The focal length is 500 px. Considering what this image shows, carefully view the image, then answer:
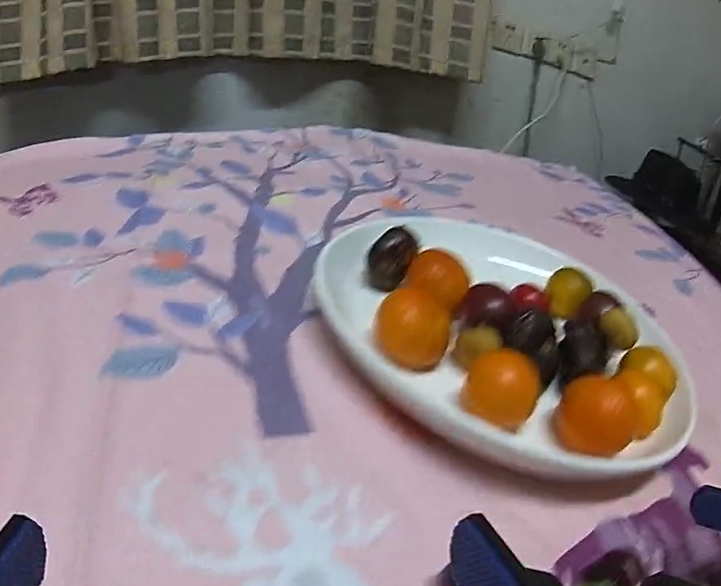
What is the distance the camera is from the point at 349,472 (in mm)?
205

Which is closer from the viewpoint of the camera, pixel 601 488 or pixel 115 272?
pixel 601 488

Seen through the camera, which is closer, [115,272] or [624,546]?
[624,546]

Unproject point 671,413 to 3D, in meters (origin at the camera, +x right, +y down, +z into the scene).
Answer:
(0.195, 0.061, 0.259)

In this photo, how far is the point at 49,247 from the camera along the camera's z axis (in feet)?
1.067

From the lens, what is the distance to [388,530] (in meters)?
0.184

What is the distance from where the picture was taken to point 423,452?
0.725ft

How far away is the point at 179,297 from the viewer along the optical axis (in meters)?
0.298

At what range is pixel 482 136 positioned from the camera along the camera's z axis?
120.1 centimetres

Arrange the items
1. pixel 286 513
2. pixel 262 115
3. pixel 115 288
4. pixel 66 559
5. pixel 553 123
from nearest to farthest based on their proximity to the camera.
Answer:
pixel 66 559 → pixel 286 513 → pixel 115 288 → pixel 262 115 → pixel 553 123

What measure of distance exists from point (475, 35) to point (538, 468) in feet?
3.231

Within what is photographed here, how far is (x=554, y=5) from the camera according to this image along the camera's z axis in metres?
1.073

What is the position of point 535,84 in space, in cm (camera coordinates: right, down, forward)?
(47.1, -54.3, 116.6)

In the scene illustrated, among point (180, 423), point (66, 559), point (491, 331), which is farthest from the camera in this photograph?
point (491, 331)

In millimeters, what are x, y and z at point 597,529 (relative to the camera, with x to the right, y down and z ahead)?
(119, 103, 200)

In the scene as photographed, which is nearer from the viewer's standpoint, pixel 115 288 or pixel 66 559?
pixel 66 559

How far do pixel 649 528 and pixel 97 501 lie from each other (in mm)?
262

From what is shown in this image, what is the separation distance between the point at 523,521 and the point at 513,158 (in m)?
0.646

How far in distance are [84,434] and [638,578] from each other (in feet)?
0.828

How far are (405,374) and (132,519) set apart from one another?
0.154 metres

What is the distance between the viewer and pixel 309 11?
890mm

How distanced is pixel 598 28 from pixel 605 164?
396 mm

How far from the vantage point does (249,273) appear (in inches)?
13.02
